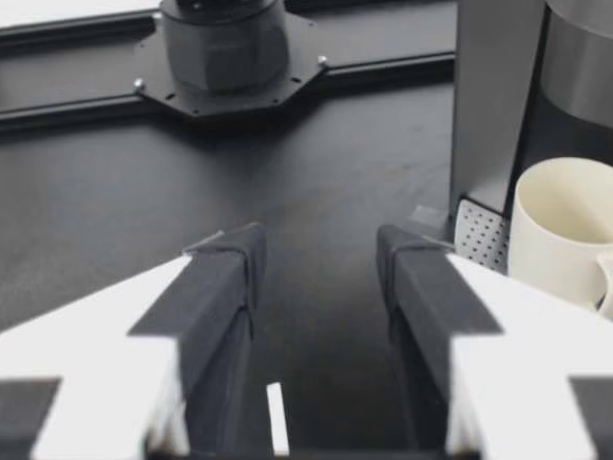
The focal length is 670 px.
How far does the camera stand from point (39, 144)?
0.679 metres

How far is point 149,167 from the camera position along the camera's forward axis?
64.0 cm

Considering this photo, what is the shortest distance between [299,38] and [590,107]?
43.3 cm

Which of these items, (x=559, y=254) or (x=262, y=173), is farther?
(x=262, y=173)

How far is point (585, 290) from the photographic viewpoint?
1.403ft

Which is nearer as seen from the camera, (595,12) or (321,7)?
(595,12)

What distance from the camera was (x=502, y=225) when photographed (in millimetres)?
516

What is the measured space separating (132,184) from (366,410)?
0.314 meters

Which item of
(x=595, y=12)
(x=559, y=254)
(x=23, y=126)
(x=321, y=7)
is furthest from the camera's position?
(x=321, y=7)

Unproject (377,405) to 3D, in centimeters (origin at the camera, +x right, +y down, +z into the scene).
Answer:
(4.8, 11.9, 45.3)

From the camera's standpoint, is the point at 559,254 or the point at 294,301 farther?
the point at 294,301

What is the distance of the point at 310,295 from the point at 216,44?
258 millimetres

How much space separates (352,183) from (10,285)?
0.993 ft

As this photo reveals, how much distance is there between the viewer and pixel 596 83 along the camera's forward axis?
0.322m

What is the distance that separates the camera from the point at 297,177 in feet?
2.021

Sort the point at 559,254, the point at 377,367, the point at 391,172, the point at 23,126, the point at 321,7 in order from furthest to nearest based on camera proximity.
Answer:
the point at 321,7 > the point at 23,126 > the point at 391,172 > the point at 377,367 > the point at 559,254

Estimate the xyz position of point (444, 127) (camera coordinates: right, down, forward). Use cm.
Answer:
(13.3, -9.9, 64.7)

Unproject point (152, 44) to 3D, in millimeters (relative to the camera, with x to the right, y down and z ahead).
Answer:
(-164, -197, 721)

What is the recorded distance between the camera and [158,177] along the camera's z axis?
0.629 m

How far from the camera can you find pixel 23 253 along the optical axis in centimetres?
57.5

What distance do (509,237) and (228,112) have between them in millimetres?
290

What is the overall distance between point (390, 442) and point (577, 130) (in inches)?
9.33

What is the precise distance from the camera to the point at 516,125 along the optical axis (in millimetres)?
456
